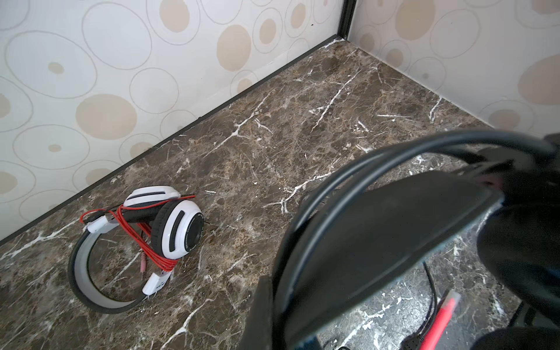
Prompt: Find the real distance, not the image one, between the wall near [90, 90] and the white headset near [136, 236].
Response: around 28.4 cm

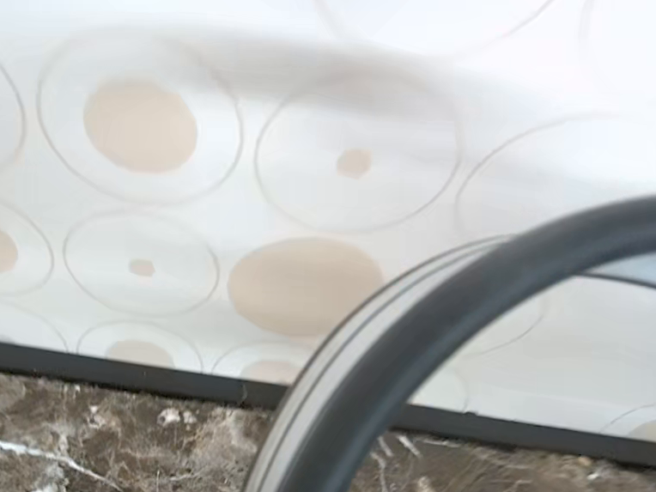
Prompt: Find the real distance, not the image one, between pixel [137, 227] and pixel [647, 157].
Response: around 27.1 cm

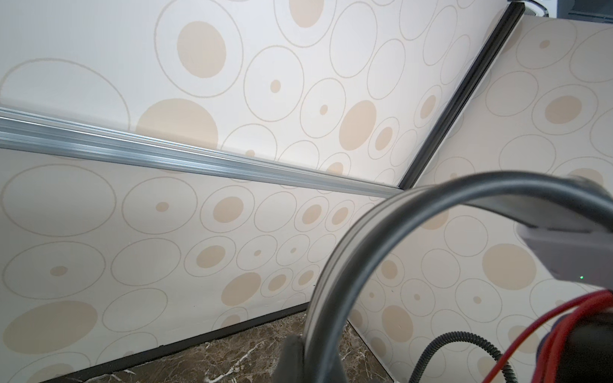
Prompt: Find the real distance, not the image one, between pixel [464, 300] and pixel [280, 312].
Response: around 51.8 cm

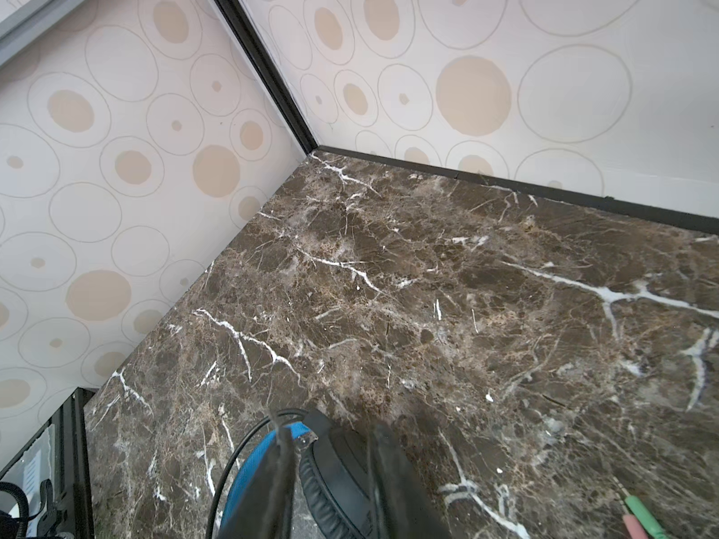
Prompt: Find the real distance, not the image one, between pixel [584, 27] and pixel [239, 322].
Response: around 54.6 cm

